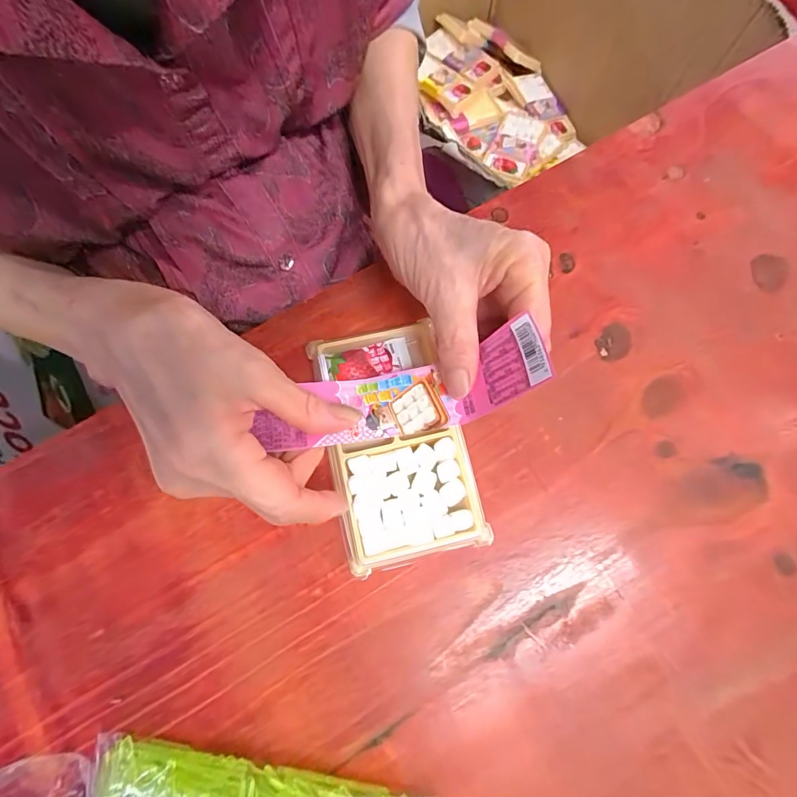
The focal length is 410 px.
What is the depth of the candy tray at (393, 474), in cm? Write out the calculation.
Endpoints: (364, 334), (423, 556)
Actual span ≈ 13.2 cm
Apparent span = √((423 − 364)² + (556 − 334)²) = 230 px
Depth = focal length × actual span / apparent span = 410 × 13.2 / 230 = 23.5 cm
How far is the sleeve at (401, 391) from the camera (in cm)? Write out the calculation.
Endpoints: (258, 442), (548, 353)
Actual span ≈ 15.4 cm
Apparent span = √((548 − 258)² + (442 − 353)²) = 303 px
Depth = focal length × actual span / apparent span = 410 × 15.4 / 303 = 20.8 cm
